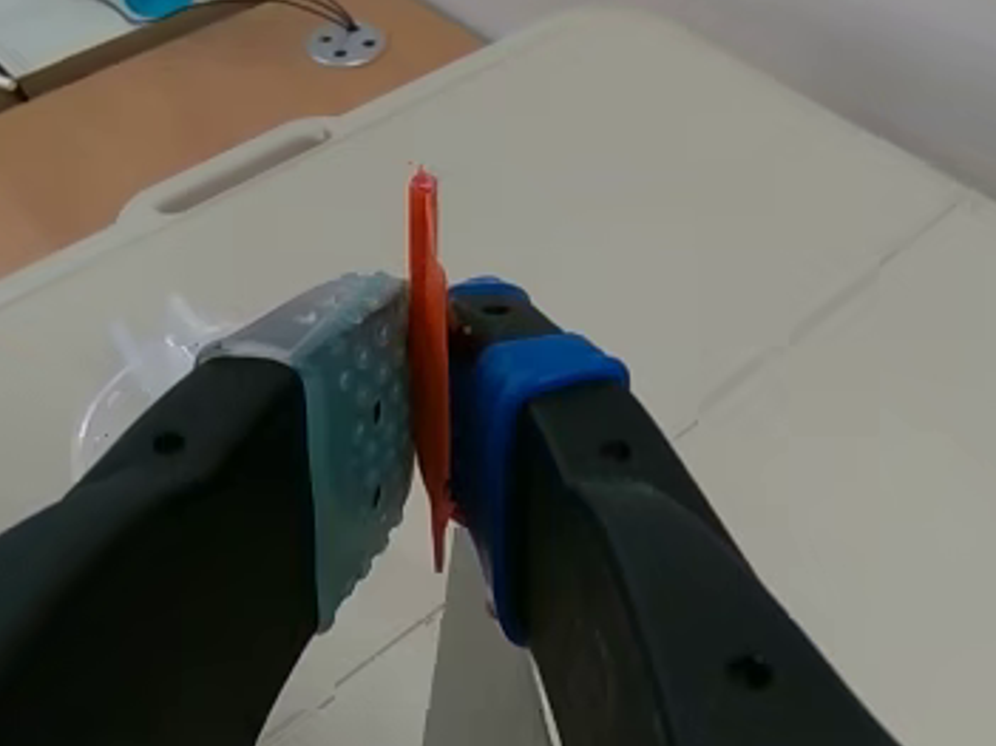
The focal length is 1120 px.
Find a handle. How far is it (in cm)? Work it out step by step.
Pixel: (248, 160)
Edges: (127, 220), (330, 119)
Size in pixels = √((330 - 127)² + (220 - 119)²) = 227 px
True size ≈ 12.7 cm
Distance = focal length × true size / size in pixels = 1120 × 12.7 / 227 = 62.7 cm
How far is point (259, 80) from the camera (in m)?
1.02
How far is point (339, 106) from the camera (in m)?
1.00
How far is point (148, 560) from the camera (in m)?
0.08
